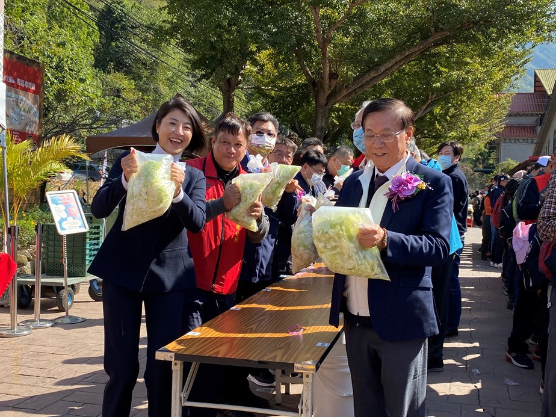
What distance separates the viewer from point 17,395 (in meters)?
4.58

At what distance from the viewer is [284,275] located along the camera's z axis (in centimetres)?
538

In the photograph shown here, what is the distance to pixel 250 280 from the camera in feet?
14.5

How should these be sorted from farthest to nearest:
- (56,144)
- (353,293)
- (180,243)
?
(56,144)
(180,243)
(353,293)

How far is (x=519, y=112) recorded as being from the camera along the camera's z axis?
4984cm

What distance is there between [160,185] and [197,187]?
513 mm

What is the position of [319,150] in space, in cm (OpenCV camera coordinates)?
(41, -57, 563)

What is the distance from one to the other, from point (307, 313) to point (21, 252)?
6.88 m

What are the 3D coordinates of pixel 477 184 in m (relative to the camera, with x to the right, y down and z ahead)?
(24.55, -2.96, 69.77)

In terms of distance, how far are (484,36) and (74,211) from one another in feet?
49.8

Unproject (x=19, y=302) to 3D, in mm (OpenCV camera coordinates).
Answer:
(-3547, 1288, 7851)

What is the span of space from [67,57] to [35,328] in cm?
1604

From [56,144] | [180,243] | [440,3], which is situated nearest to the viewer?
[180,243]

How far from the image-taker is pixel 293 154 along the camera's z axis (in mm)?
5483

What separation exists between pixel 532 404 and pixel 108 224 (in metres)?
6.98

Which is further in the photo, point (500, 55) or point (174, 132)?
point (500, 55)

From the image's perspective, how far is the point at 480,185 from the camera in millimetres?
69083

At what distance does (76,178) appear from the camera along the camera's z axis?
25.8 metres

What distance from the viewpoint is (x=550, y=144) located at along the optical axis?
87.6ft

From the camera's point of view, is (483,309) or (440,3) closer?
(483,309)

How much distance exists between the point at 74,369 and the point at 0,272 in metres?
1.11

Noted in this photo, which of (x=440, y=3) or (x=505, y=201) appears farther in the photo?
(x=440, y=3)

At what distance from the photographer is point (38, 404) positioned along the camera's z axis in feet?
14.5
